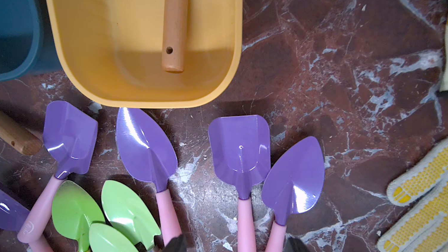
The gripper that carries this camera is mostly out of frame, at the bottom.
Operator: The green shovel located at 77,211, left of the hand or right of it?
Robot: left
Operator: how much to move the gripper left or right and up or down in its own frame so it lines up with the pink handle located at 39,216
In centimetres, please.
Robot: left by 26.8, down by 13.1
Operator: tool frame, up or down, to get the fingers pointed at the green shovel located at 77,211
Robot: down
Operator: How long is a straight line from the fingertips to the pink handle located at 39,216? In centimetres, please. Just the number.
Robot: 32.6
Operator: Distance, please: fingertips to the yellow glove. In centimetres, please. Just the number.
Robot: 30.7
